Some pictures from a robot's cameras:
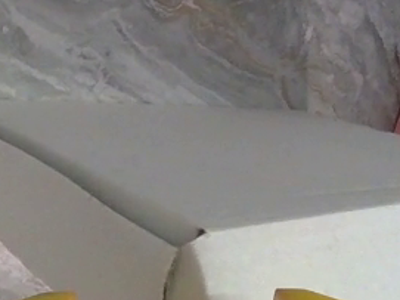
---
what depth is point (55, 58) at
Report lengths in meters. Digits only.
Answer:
0.215
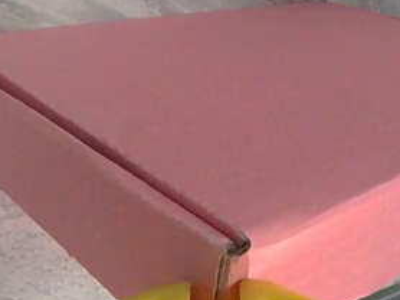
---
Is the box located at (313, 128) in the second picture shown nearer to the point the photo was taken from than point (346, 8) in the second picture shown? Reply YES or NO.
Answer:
YES.
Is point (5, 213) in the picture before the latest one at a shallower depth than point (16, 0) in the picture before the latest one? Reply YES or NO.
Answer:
YES.
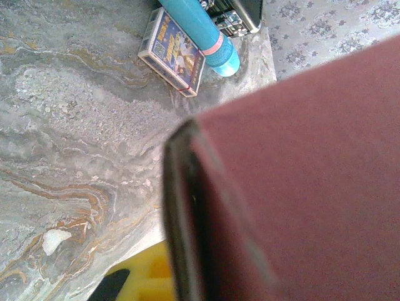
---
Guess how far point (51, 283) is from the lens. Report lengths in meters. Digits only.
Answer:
0.192
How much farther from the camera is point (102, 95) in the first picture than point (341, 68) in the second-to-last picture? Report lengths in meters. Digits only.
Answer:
0.062
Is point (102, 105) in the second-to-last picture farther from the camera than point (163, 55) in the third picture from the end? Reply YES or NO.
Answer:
NO.
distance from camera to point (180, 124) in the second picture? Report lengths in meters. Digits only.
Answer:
0.124
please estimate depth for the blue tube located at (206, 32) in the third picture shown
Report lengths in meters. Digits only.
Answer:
0.295
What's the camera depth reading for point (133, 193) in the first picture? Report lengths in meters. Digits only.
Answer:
0.123
